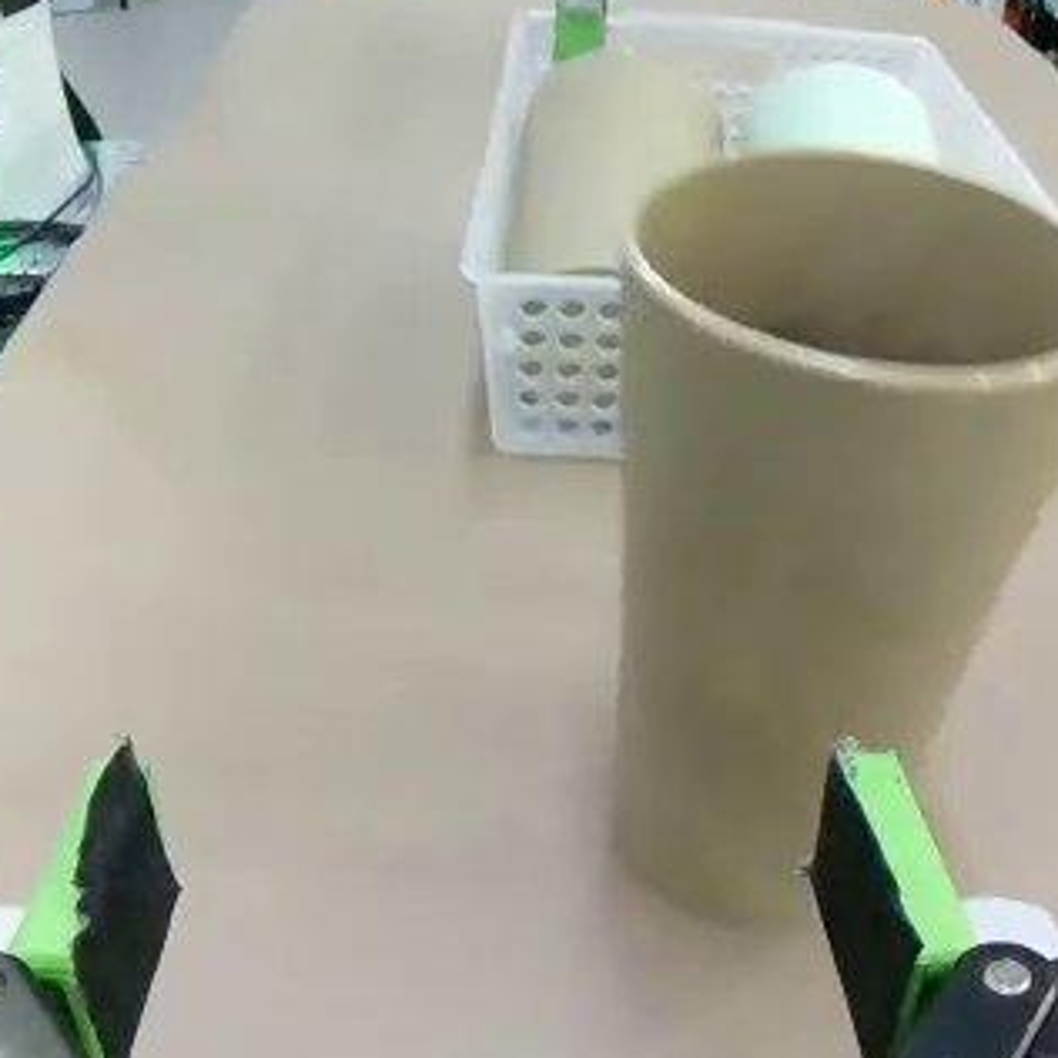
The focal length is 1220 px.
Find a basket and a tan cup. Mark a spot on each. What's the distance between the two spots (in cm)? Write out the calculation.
Basket: at (547, 329), depth ≈ 37.1 cm
Tan cup: at (832, 614), depth ≈ 19.1 cm
Difference across the image ≈ 7.1 cm
Depth difference = 37.1 − 19.1 = 18.0 cm
Total distance = √(difference across the image² + depth difference²) = √(7.1² + 18.0²) = 19.3 cm
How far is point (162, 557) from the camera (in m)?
0.365
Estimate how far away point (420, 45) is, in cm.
76.8
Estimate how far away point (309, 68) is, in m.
0.735
